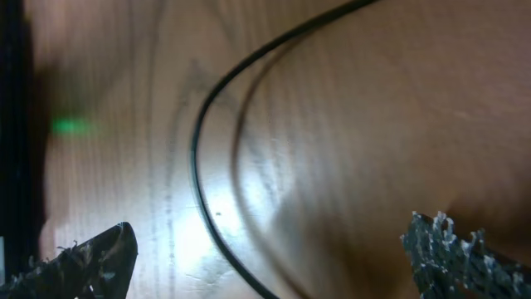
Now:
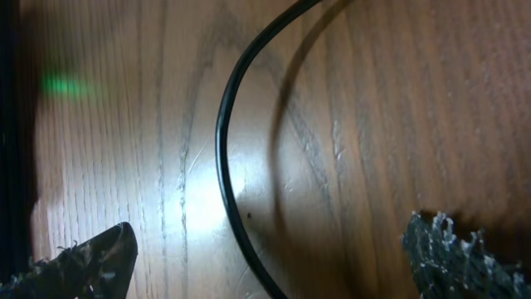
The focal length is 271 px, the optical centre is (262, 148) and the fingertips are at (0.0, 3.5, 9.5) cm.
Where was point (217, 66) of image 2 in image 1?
[191, 105]
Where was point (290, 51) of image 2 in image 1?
[241, 92]
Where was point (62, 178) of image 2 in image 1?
[68, 201]
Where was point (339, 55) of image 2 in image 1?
[275, 94]
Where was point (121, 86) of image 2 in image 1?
[118, 123]
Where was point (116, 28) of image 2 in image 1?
[114, 80]
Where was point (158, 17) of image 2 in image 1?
[147, 72]
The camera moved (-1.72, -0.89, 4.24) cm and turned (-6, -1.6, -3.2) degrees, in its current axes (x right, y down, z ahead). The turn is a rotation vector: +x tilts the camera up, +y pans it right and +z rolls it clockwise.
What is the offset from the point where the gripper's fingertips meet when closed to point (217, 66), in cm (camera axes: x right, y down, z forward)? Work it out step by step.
Same point in image 1: (191, 105)
Lens distortion: small, but the parallax is too slight for a reliable depth
Depth ≈ 13.1 cm
Right of the camera = (x − centre x) × depth / focal length = (217 − 262) × 13.1 / 271 = -2.2 cm
Down from the camera = (y − centre y) × depth / focal length = (66 − 148) × 13.1 / 271 = -4.0 cm
Offset = (right, down, depth) − fingertips = (-2.2, -4.0, 13.1) − (0.0, 3.5, 9.5) = (-2.2, -7.5, 3.6) cm
Between the fingers? no
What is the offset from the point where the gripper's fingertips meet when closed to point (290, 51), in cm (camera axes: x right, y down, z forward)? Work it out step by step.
Same point in image 1: (241, 92)
Lens distortion: small
Corrected for the turn = (241, 92) rotated by (6, 1.6, 3.2) degrees = (252, 61)
Shift in x = 252 − 290 = -38 px
Pixels from centre = 252 − 262 = -10 px
Depth = (focal length × move right − pixels from centre × move ahead) / shift = (271 × (-1.72) − (-10) × 4.24) / (-38) = (-466.12 − (-42.4)) / (-38) = -423.72 / (-38) = 11.2 cm
Right of the camera = (x − centre x) × depth / focal length = (290 − 262) × 11.2 / 271 = 1.2 cm
Down from the camera = (y − centre y) × depth / focal length = (51 − 148) × 11.2 / 271 = -4.0 cm
Offset = (right, down, depth) − fingertips = (1.2, -4.0, 11.2) − (0.0, 3.5, 9.5) = (1.2, -7.5, 1.7) cm
Between the fingers? no
